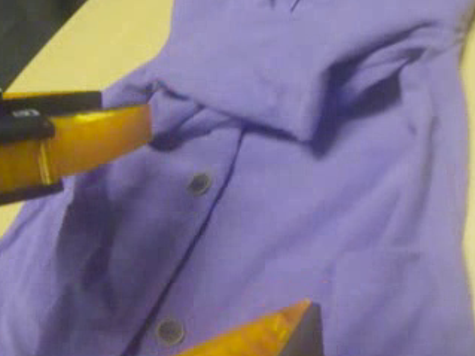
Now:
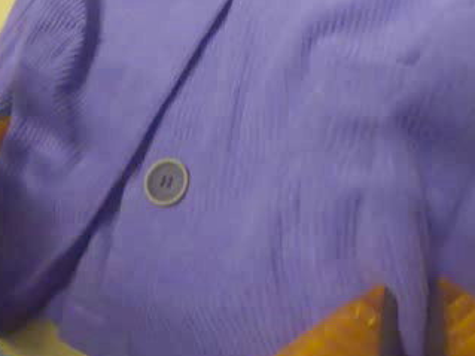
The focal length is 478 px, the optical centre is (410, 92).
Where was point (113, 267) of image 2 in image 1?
out of view
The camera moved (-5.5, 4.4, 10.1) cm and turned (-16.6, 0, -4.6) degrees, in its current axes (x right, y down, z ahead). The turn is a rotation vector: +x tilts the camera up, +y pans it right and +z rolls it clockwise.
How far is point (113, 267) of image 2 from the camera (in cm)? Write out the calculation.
Match in image 1: out of view, so can't triangulate
Depth ≈ 15.5 cm
